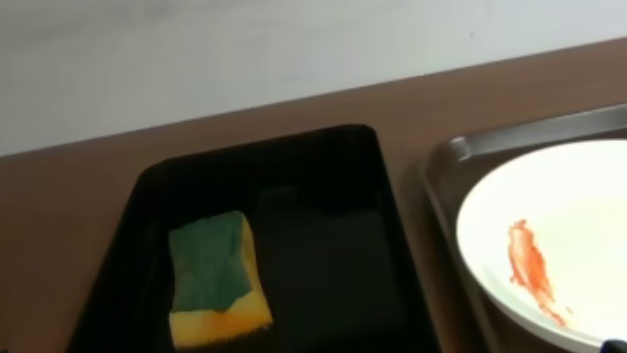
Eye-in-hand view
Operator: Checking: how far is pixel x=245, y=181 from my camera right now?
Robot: 46.4cm
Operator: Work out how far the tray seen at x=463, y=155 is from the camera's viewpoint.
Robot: 45.6cm
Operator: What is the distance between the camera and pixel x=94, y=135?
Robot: 64.5cm
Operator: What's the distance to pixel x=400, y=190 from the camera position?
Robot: 44.3cm
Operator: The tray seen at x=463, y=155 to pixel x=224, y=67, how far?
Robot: 27.7cm
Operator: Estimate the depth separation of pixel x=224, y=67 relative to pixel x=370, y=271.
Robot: 23.9cm
